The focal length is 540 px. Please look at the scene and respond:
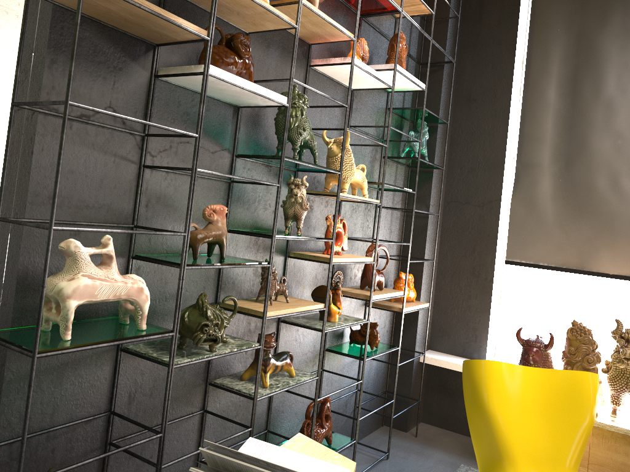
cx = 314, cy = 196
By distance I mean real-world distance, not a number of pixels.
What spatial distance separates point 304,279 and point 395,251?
3.95 ft

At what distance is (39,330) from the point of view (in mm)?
1420

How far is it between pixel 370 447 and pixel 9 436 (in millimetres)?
2457

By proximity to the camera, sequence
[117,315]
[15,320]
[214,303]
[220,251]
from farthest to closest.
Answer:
[214,303], [220,251], [117,315], [15,320]

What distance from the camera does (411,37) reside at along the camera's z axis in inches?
157

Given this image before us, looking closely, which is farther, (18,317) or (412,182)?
(412,182)

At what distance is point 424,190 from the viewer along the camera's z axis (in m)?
4.06

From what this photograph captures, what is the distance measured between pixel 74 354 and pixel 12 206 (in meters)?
0.53

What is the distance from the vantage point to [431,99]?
4.10 metres

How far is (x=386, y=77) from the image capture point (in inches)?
133

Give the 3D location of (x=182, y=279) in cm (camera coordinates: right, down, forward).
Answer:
(-45, 28, 184)

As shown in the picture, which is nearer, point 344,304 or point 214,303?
point 214,303

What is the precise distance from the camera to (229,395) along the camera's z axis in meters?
2.52

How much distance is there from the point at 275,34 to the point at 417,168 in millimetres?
1393

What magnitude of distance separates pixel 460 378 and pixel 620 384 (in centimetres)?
126

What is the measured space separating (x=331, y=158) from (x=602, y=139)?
2.07 meters

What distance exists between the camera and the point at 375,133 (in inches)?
141

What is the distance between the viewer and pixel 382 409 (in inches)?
158

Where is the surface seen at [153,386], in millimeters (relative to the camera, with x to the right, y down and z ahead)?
(-631, 742, 2126)

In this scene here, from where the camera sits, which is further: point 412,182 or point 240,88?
point 412,182

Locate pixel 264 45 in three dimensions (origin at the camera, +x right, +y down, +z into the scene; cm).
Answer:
(-24, -71, 255)

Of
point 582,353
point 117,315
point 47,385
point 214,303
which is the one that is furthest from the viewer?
point 582,353

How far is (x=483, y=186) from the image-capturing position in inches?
163
